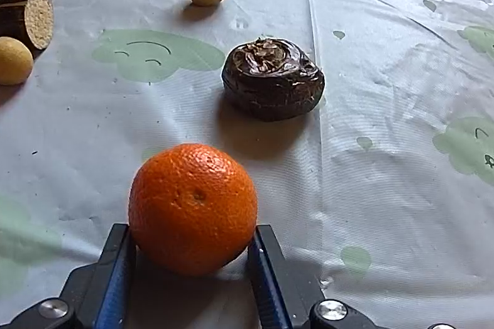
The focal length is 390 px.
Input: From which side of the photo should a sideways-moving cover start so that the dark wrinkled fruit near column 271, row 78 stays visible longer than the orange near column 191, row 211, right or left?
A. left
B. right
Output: A
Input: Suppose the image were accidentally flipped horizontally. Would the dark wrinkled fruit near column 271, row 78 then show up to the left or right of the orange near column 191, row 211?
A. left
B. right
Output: A
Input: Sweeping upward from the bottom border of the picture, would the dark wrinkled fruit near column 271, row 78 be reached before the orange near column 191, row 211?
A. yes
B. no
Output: B
